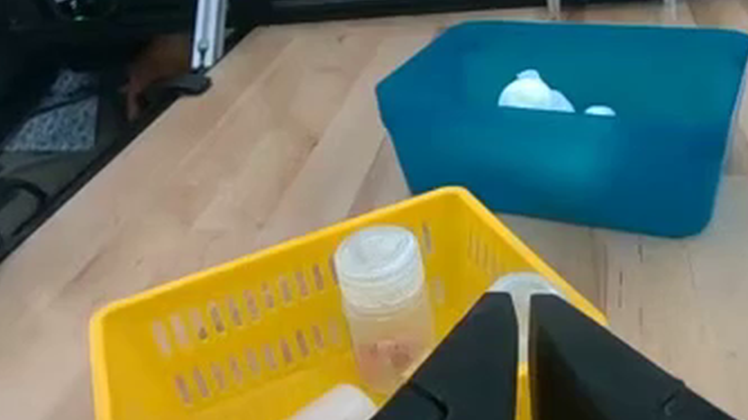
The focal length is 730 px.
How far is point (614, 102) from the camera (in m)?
0.45
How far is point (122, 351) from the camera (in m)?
0.26
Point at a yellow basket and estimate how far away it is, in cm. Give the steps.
Position in the image: (221, 349)
Opposite edges: (296, 240), (349, 383)
Span in pixels = √((349 - 296)² + (383 - 240)²) = 153 px
Real span ≈ 6.4 cm
Distance = focal length · real span / span in pixels = 730 · 6.4 / 153 = 30.5 cm
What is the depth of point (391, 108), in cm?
38.3
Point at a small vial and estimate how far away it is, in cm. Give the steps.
Position in the image: (380, 254)
Opposite edges: (347, 316), (428, 301)
Span in pixels = √((428 - 347)² + (316 - 301)²) = 82 px
Real span ≈ 3.0 cm
Distance = focal length · real span / span in pixels = 730 · 3.0 / 82 = 26.7 cm
